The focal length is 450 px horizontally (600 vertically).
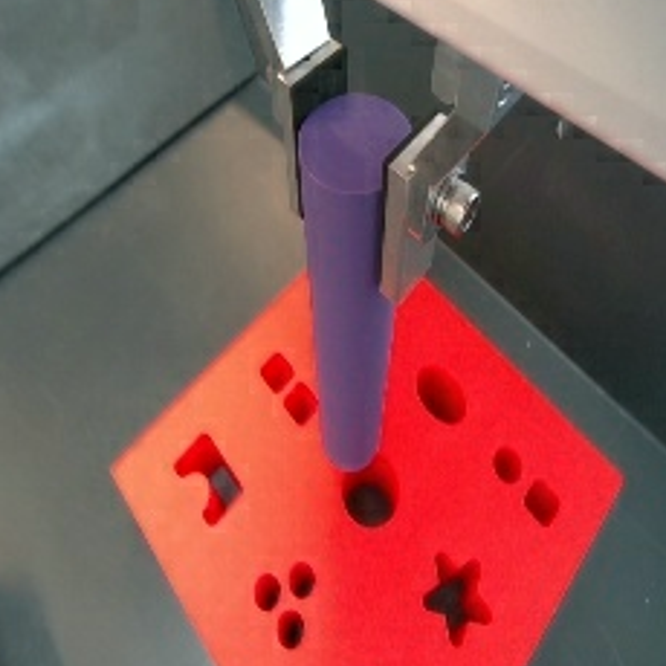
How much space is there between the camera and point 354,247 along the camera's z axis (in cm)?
12.9

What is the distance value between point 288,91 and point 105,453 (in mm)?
296

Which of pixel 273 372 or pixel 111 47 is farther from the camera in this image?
pixel 111 47

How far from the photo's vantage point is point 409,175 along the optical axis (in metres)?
0.110

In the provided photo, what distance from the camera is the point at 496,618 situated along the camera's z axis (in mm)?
251

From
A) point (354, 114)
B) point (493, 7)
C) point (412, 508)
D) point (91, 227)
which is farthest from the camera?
point (91, 227)

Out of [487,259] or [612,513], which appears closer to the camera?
[612,513]

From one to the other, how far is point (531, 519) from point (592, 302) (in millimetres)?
134

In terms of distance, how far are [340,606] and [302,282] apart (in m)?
0.170

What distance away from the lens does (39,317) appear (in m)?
0.392

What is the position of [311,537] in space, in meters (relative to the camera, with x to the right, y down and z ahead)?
(-0.013, 0.091, 0.269)

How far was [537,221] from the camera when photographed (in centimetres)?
32.7

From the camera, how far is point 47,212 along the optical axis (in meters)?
0.423

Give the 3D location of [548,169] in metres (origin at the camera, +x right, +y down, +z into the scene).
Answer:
(0.145, -0.083, 0.301)

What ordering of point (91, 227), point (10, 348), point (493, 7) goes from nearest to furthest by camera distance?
point (493, 7)
point (10, 348)
point (91, 227)

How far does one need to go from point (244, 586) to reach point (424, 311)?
182 mm

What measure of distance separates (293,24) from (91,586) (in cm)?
30.8

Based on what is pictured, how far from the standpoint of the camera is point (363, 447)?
211mm

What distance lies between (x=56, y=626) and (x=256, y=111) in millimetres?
394

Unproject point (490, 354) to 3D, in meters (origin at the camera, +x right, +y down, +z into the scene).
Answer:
(0.110, 0.011, 0.315)

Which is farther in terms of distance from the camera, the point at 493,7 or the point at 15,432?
the point at 15,432

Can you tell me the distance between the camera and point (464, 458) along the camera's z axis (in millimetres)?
287

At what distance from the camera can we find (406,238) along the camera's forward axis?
120mm
